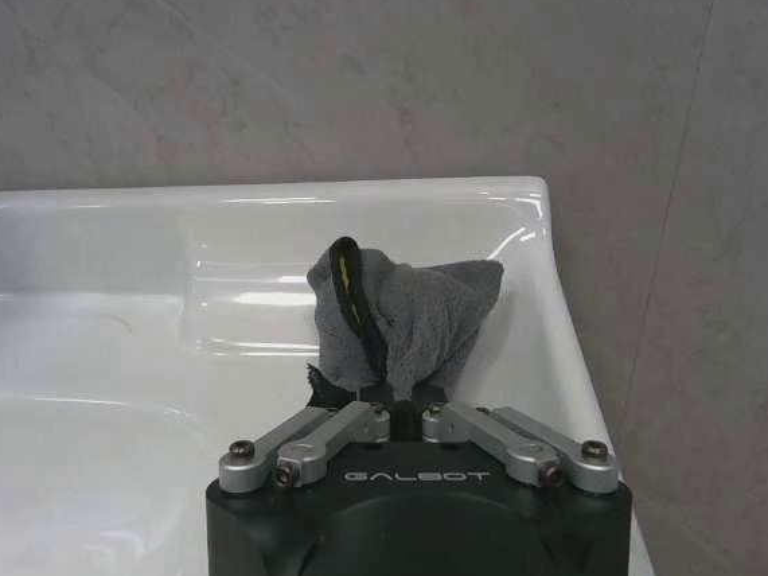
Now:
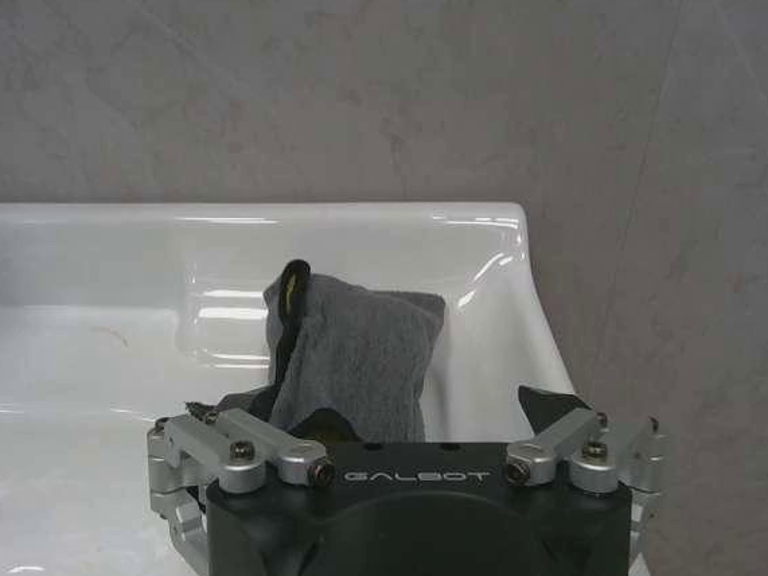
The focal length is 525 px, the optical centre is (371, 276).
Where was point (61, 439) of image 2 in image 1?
[59, 426]
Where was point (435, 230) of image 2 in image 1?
[449, 208]
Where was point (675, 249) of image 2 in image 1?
[726, 226]
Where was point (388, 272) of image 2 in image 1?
[398, 254]
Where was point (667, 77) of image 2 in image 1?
[712, 26]
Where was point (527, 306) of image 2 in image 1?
[548, 287]
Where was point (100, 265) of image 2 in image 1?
[107, 252]
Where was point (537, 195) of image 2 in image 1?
[564, 169]
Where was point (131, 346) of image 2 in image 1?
[135, 333]
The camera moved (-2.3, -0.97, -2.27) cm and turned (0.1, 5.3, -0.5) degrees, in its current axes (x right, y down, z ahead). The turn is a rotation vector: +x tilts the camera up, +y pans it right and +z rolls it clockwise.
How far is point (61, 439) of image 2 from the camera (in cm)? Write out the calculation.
In image 1: (59, 426)
Lens distortion: small
With the camera's turn undone = (59, 426) rotated by (-0.1, -5.3, 0.5) degrees = (-12, 433)
Shift in x = -12 - 61 = -73 px
Pixels from centre = -12 - 371 = -383 px
Depth = (focal length * move right - pixels from centre * move ahead) / shift = (525 * (-2.3) - (-383) * (-2.27)) / (-73) = (-1207.5 - 869.41) / (-73) = -2076.91 / (-73) = 28.5 cm
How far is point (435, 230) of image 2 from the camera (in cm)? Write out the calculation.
In image 1: (449, 208)
Lens distortion: small
With the camera's turn undone = (449, 208) rotated by (-0.1, -5.3, 0.5) degrees = (400, 210)
Shift in x = 400 - 435 = -35 px
Pixels from centre = 400 - 371 = 29 px
Depth = (focal length * move right - pixels from centre * move ahead) / shift = (525 * (-2.3) - 29 * (-2.27)) / (-35) = (-1207.5 - (-65.83)) / (-35) = -1141.67 / (-35) = 32.6 cm
